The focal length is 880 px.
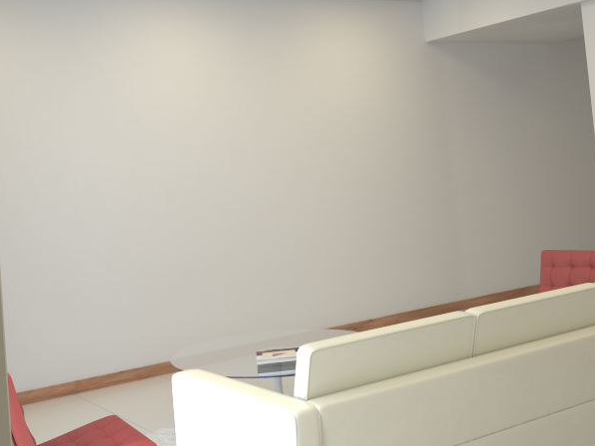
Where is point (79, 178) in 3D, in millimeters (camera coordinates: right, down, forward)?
(-1716, -352, 6975)

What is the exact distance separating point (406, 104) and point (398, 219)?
1.16 metres

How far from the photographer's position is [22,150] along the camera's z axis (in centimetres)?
674

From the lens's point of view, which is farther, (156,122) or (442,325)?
(156,122)

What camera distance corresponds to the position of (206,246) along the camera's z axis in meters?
7.57

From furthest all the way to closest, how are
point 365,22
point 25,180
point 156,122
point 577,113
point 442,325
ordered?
1. point 577,113
2. point 365,22
3. point 156,122
4. point 25,180
5. point 442,325

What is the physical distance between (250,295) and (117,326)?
1.21 metres

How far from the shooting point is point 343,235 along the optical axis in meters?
8.33

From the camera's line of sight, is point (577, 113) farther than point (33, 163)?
Yes

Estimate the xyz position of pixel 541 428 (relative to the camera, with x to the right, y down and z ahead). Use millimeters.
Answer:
(994, 830, 3677)

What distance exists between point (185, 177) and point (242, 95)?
0.92m

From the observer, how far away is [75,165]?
6.96 metres

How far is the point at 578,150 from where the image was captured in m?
10.1

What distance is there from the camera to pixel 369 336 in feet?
10.5

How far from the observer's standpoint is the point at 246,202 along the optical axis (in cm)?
777

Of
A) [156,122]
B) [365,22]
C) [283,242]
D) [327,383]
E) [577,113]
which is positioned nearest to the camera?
[327,383]

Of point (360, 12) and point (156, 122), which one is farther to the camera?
point (360, 12)

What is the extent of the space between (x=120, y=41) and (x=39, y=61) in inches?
27.4

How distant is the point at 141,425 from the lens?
5880 millimetres

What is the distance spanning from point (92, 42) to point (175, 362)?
2.81 meters

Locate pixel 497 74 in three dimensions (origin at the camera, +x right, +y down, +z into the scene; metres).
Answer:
(2.19, -1.61, 9.44)

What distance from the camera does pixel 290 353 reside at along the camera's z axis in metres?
5.37

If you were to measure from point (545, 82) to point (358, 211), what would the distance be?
119 inches
